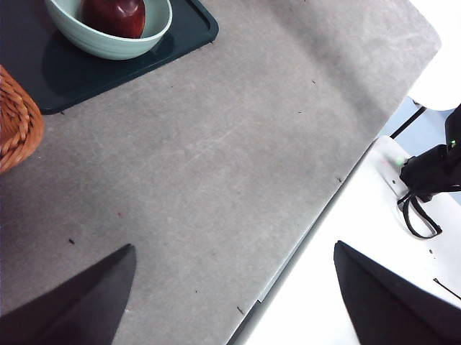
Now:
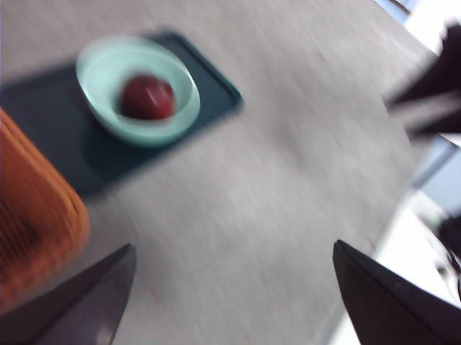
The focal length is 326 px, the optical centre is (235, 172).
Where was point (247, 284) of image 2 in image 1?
[214, 206]
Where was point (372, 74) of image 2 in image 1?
[352, 18]
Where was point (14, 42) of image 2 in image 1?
out of view
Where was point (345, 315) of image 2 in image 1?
[308, 240]
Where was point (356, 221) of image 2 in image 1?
[325, 156]
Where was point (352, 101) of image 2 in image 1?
[331, 43]
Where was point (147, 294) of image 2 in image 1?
[110, 208]
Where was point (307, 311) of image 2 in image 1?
[271, 234]
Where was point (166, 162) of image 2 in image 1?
[132, 81]
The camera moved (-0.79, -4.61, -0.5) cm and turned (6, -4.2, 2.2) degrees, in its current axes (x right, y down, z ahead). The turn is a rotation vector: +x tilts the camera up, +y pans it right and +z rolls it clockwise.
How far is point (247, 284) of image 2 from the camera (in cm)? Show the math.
In image 1: (214, 206)
Lens distortion: small
With the camera's turn undone = (214, 206) rotated by (-6, 4.2, -2.2) degrees = (240, 241)
Shift in y = 241 - 284 = -43 px
Pixels from centre = 241 - 172 = 69 px
Depth = (focal length * move down - pixels from centre * move ahead) / shift = (326 * (-4.61) - 69 * (-0.5)) / (-43) = (-1502.86 - (-34.5)) / (-43) = -1468.36 / (-43) = 34.1 cm
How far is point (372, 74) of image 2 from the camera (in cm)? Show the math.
In image 1: (352, 18)
Lens distortion: small
With the camera's turn undone = (352, 18) rotated by (-6, 4.2, -2.2) degrees = (369, 50)
Shift in y = 50 - 74 = -24 px
Pixels from centre = 50 - 172 = -122 px
Depth = (focal length * move down - pixels from centre * move ahead) / shift = (326 * (-4.61) - (-122) * (-0.5)) / (-24) = (-1502.86 - 61) / (-24) = -1563.86 / (-24) = 65.2 cm
